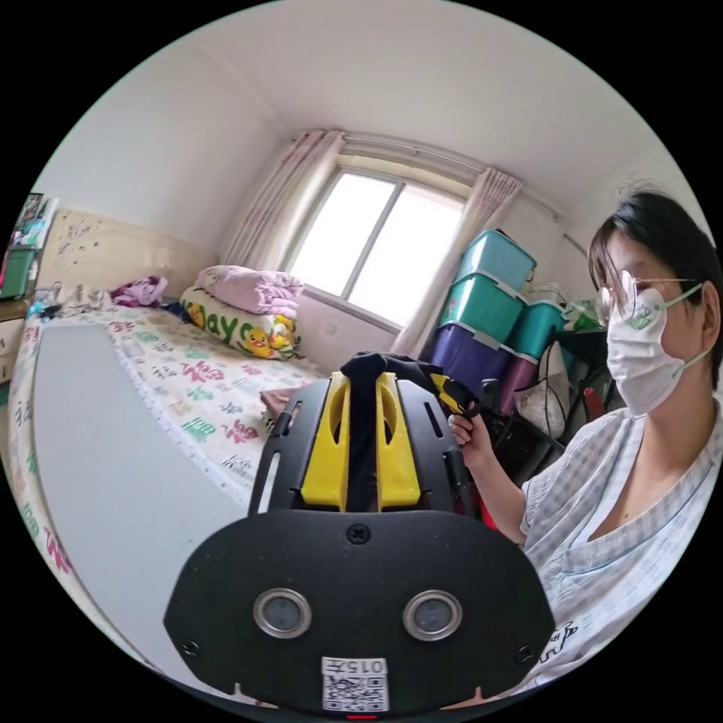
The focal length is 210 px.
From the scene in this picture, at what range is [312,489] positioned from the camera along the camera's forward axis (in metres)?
0.062

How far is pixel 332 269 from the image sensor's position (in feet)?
6.646

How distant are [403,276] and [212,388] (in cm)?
177.7

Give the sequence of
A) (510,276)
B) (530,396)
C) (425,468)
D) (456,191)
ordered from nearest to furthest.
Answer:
1. (425,468)
2. (530,396)
3. (510,276)
4. (456,191)

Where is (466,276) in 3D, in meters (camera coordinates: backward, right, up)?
(-1.142, 0.636, 0.583)

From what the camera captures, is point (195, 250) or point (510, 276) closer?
point (510, 276)

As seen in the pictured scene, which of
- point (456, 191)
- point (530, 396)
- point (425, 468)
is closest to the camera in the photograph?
point (425, 468)

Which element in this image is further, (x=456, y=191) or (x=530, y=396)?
(x=456, y=191)

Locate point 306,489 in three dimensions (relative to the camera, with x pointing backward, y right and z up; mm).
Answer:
(-62, -19, -40)

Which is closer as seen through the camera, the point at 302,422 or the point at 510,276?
the point at 302,422

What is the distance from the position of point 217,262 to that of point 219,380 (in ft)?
6.534

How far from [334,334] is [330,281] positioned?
2.021ft

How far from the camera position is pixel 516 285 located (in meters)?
1.006

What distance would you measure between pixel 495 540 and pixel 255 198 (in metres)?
2.757

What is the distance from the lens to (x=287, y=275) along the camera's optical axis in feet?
4.680

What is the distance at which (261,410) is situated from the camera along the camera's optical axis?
0.861 meters

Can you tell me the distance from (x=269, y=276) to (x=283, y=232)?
0.891 meters

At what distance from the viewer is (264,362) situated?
140.6 centimetres

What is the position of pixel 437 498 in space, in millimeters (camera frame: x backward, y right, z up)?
(-59, 24, -42)

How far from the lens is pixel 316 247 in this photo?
202.0 centimetres

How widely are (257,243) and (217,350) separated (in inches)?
50.69

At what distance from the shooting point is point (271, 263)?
1.852 m

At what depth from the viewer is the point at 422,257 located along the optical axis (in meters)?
1.787
